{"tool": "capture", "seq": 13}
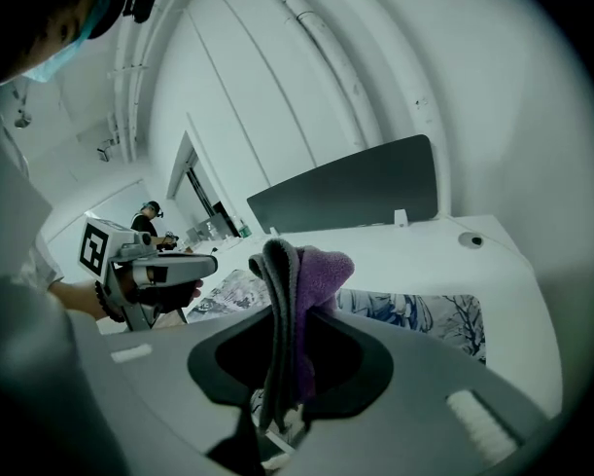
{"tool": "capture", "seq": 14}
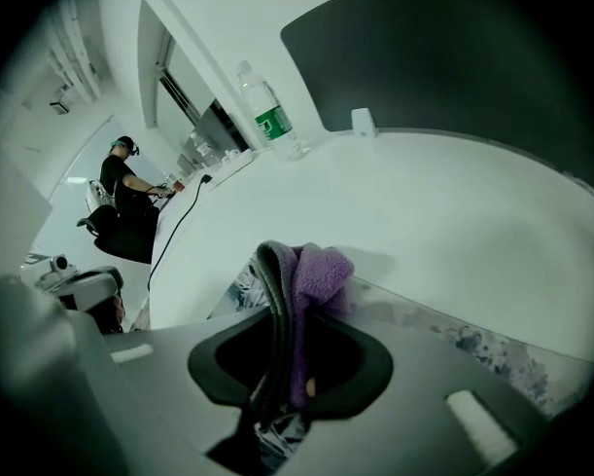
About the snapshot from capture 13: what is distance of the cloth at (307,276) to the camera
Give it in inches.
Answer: 4.0
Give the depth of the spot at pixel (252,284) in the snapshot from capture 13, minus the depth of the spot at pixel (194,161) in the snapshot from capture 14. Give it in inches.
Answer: -29.4
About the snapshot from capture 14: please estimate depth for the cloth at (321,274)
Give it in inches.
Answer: 4.0
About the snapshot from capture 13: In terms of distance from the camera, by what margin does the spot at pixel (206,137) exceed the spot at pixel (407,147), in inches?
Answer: 20.9
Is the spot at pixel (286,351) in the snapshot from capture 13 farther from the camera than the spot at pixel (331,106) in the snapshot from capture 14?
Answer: no
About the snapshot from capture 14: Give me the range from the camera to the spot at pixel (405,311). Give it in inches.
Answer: 3.5
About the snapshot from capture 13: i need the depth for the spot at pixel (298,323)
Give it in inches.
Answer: 3.7
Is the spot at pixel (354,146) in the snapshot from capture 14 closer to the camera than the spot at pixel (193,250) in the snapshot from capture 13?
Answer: yes
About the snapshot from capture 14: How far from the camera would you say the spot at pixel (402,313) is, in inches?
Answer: 3.5
